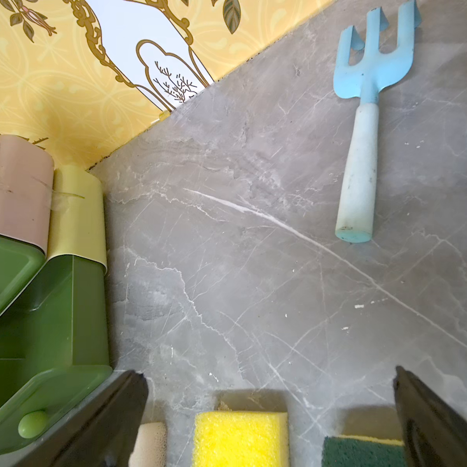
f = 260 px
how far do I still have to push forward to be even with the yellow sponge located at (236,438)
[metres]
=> around 0.042 m
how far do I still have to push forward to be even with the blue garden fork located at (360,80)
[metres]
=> around 0.190 m
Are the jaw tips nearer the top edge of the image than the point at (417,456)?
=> yes
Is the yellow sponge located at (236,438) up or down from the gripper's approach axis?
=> down
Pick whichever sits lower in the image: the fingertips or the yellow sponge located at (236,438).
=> the yellow sponge located at (236,438)
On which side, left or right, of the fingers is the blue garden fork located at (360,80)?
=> right
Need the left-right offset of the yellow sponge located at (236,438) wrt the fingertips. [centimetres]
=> left: 1.8 cm
